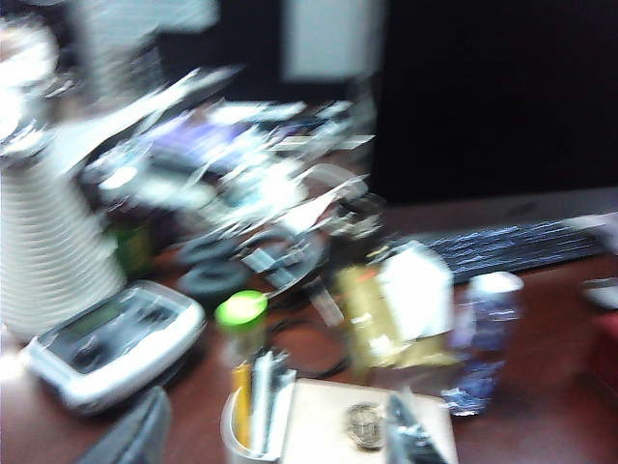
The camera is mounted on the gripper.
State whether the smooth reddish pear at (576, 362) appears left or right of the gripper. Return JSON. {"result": null}
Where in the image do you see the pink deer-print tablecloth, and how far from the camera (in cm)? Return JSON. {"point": null, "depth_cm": null}
